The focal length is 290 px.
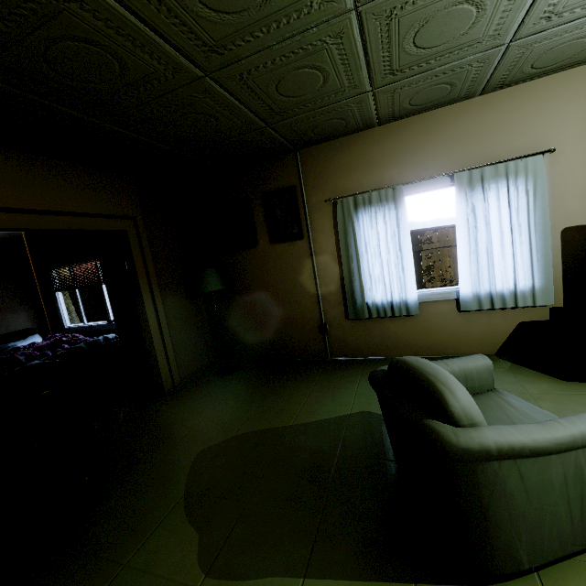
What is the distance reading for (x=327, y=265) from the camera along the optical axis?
3.89 m

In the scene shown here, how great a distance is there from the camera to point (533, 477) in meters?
1.15

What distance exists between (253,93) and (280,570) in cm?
307

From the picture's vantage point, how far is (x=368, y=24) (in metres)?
1.75

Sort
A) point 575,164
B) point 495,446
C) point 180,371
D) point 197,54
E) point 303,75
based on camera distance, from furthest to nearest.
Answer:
1. point 180,371
2. point 575,164
3. point 303,75
4. point 197,54
5. point 495,446

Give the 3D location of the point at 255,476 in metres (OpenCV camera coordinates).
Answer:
(-0.27, 1.33, 2.12)

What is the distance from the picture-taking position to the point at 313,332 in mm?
4133

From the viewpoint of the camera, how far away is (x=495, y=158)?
3072 mm

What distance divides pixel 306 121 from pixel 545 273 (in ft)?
9.61

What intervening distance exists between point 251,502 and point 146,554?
0.62 meters

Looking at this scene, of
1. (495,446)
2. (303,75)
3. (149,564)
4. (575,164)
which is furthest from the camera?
(575,164)

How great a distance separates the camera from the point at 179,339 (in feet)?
13.4

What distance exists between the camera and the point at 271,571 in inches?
57.6

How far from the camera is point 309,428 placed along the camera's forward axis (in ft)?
8.46

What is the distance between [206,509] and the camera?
1.90 m

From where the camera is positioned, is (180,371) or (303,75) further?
(180,371)

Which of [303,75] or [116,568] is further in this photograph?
[303,75]

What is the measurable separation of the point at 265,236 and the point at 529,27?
3.10m

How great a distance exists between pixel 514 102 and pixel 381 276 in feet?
7.09

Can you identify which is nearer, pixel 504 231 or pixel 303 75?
pixel 303 75

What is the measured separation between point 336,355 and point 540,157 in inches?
123

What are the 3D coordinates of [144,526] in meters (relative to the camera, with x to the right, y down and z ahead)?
(-0.94, 1.48, 1.85)

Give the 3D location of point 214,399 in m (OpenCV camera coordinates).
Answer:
(-0.92, 1.25, 3.44)
